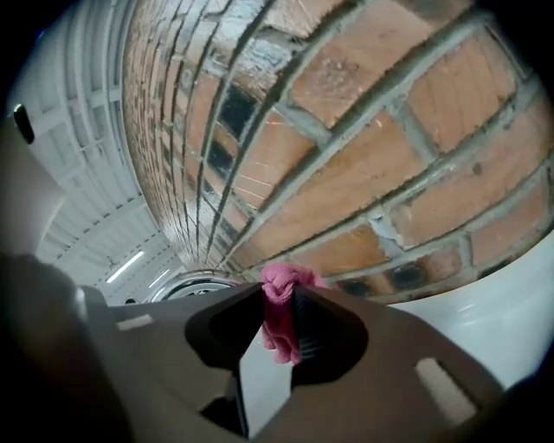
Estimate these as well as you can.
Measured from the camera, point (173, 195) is three hundred forty-four millimetres away.
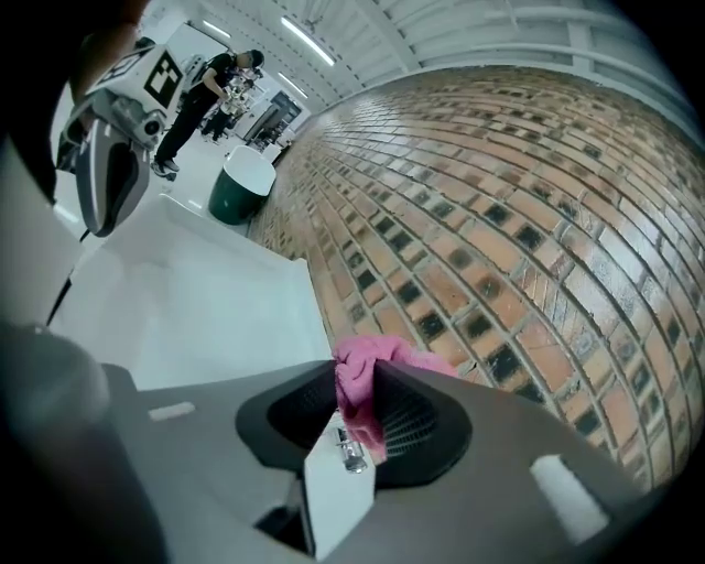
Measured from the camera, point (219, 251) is three hundred eighty-eight millimetres away.
